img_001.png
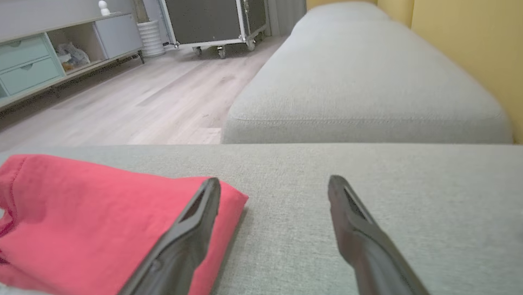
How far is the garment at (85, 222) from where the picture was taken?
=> 19.3 cm
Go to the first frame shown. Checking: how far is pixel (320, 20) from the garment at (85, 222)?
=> 158.4 cm
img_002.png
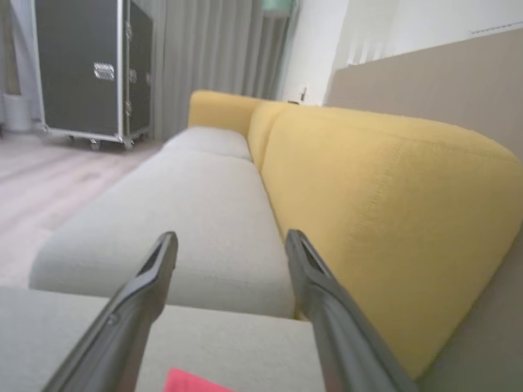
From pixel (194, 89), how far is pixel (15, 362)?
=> 347.6 cm
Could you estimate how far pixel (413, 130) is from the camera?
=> 48.4 cm
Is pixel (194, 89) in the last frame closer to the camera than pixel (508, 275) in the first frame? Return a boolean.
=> false
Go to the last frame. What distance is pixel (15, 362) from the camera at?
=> 22.9 cm
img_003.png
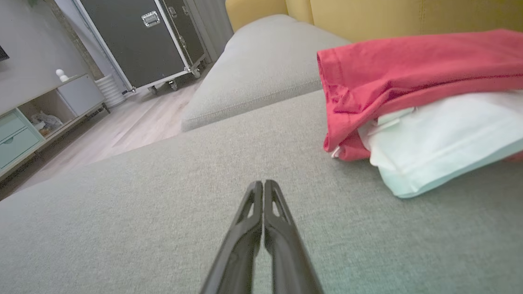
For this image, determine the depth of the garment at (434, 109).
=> 16.8 cm
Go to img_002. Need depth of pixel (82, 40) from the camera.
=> 204.2 cm
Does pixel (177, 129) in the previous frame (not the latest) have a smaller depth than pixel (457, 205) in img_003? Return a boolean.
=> false
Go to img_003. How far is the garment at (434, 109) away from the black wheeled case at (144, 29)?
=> 274.7 cm
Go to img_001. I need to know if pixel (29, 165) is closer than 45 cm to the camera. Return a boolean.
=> true
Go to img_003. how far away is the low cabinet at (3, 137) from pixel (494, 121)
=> 256.8 cm
